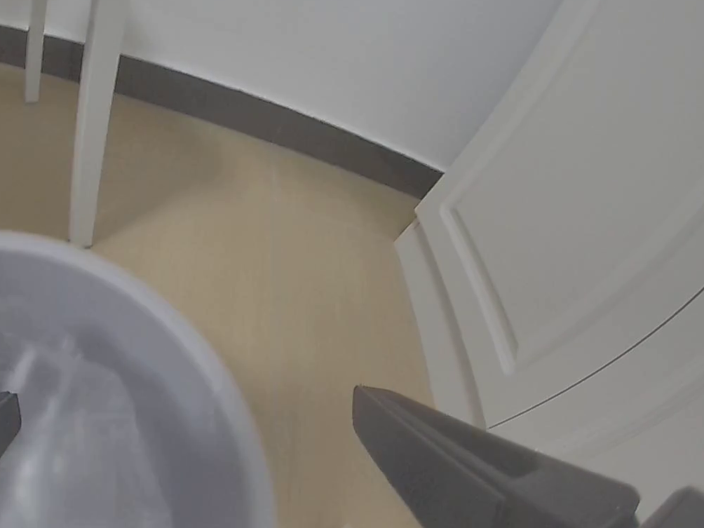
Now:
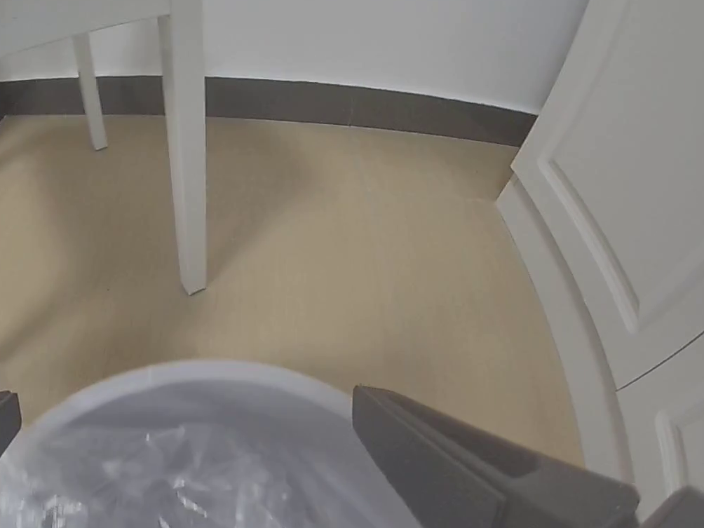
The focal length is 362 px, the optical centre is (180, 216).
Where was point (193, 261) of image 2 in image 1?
[81, 211]
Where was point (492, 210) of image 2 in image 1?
[389, 248]
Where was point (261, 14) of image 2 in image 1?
[214, 17]
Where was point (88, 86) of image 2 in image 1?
[35, 41]
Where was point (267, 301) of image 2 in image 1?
[147, 272]
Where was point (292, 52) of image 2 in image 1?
[233, 60]
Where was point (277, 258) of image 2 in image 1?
[167, 236]
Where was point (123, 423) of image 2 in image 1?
out of view
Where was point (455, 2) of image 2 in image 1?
[395, 52]
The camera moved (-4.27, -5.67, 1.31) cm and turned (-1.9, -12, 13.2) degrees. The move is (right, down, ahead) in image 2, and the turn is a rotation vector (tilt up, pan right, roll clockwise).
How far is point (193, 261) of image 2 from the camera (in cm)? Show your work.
In image 1: (81, 211)
Lens distortion: small
With the camera's turn undone = (81, 211) rotated by (1.9, 12, -13.2) degrees = (159, 213)
Parallax in y = 213 − 261 = -48 px
Pixels from centre = 213 − 216 = -3 px
Depth = (focal length × move down − pixels from centre × move ahead) / parallax = (362 × (-5.67) − (-3) × 1.31) / (-48) = (-2052.54 − (-3.93)) / (-48) = -2048.61 / (-48) = 42.7 cm
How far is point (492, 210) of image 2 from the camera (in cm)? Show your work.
In image 1: (389, 248)
Lens distortion: too large to triangulate
Depth ≈ 53.9 cm
